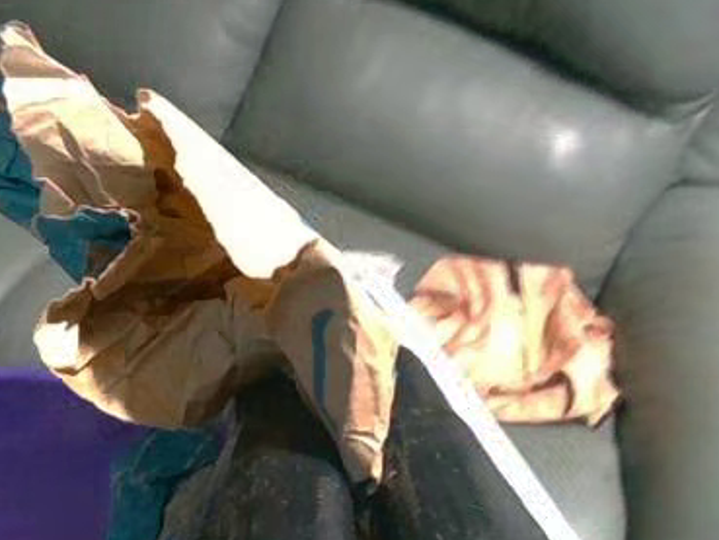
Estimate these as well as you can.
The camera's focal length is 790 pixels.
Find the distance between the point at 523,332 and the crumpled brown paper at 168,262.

774 mm

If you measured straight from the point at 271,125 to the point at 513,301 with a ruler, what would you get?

381 mm

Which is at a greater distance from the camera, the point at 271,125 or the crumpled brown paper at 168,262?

the point at 271,125

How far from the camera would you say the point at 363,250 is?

915 mm

